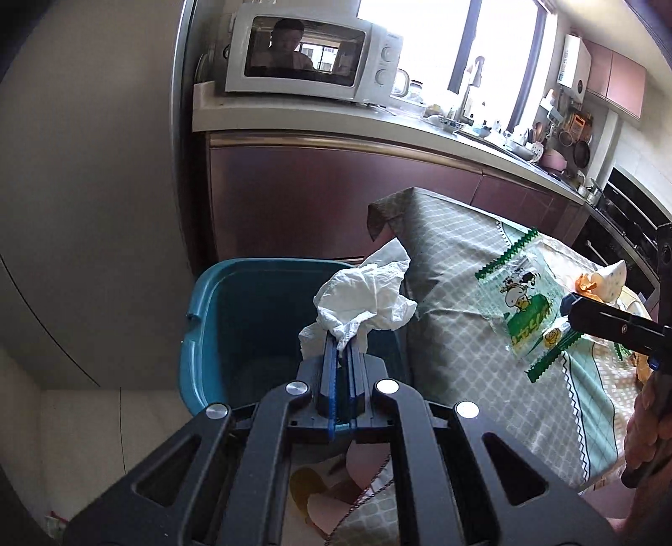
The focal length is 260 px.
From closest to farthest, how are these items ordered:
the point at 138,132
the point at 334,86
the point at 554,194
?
1. the point at 138,132
2. the point at 334,86
3. the point at 554,194

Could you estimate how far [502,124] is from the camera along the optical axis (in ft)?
4.544

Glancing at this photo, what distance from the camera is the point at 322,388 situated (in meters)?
0.078

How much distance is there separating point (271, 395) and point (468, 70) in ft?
4.278

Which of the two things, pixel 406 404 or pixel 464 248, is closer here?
pixel 406 404

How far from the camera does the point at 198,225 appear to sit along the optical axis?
0.485m

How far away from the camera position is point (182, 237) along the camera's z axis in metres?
0.383

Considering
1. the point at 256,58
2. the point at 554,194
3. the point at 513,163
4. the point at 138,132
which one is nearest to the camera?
the point at 138,132

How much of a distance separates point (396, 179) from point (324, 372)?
0.558m

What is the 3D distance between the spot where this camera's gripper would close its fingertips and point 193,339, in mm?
149

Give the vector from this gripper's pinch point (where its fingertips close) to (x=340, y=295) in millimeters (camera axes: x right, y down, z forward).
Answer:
(1, -23, 4)

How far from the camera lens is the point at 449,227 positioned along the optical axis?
1.080 ft

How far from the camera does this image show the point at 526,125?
128.3cm

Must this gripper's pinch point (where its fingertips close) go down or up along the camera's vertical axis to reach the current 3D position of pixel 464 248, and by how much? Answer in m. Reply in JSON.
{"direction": "up", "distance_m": 0.062}

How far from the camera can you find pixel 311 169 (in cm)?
48.2

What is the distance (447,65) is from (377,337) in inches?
57.84

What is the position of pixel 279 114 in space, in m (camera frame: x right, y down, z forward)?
(-0.103, -0.272, 0.382)

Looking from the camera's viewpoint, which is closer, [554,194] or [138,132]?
[138,132]

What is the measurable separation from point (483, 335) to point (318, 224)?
0.456 m

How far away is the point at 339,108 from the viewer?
1.551 feet

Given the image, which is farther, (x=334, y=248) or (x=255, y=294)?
(x=334, y=248)

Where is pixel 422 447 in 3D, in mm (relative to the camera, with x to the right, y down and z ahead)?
(21, 45, 52)

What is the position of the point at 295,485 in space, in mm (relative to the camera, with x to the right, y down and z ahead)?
(-123, 614, 545)

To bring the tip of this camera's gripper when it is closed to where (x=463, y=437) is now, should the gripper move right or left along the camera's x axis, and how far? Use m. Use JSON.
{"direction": "right", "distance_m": 0.034}

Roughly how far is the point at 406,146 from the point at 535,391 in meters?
0.526

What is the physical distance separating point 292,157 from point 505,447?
499 mm

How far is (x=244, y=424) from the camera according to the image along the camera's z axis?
2.67 inches
